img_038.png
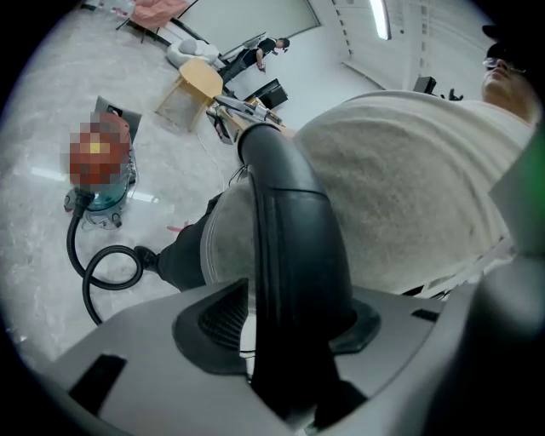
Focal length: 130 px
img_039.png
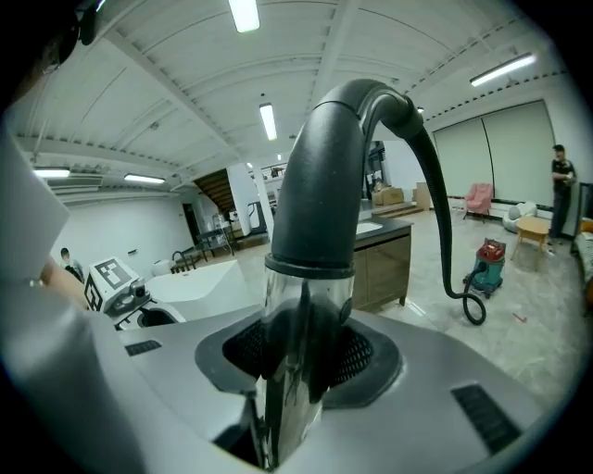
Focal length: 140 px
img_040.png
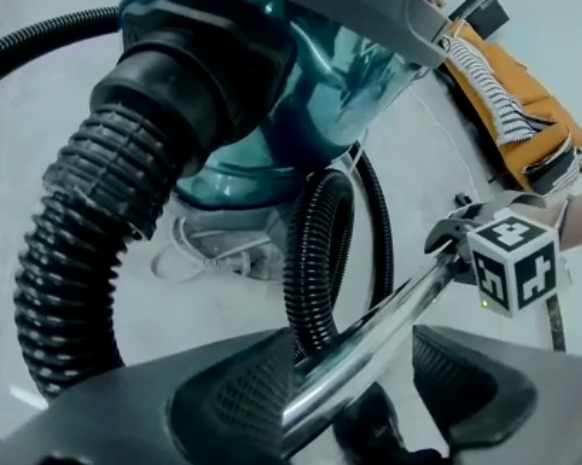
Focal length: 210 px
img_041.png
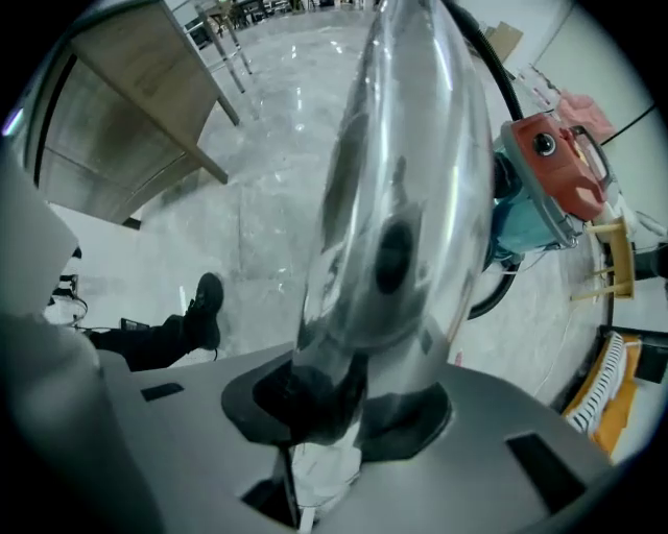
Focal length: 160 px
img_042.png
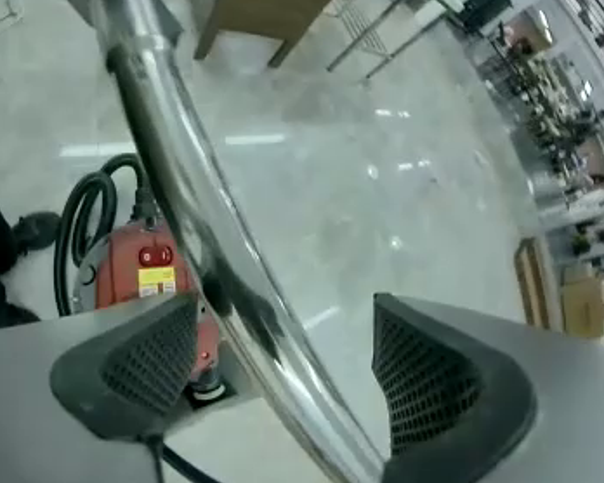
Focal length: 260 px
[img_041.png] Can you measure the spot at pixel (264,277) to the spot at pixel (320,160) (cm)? 47.8 cm
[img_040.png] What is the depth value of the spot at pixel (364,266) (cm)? 42.2 cm
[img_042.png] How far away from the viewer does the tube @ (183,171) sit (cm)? 10.8 cm
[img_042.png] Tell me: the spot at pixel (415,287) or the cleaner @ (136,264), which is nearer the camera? the cleaner @ (136,264)
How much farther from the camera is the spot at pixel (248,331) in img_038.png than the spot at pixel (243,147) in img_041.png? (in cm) 35.4 cm
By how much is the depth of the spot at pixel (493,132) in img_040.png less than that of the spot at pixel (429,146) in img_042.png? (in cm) 109.9 cm
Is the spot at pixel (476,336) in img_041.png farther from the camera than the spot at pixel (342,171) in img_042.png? no
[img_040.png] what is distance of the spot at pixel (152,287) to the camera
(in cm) 29.6 cm
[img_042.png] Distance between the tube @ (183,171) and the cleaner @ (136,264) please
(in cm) 37.9 cm
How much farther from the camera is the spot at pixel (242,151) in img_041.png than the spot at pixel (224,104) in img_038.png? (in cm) 32.4 cm
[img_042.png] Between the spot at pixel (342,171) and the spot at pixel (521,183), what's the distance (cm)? 299.9 cm
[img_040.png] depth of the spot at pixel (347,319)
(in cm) 36.9 cm
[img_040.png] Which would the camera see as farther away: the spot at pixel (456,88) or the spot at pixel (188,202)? the spot at pixel (456,88)
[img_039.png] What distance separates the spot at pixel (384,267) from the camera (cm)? 88.3 cm
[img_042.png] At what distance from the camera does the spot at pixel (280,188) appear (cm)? 109.1 cm
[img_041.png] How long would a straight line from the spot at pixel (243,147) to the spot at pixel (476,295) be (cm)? 113.9 cm
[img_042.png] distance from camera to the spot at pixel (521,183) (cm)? 281.4 cm
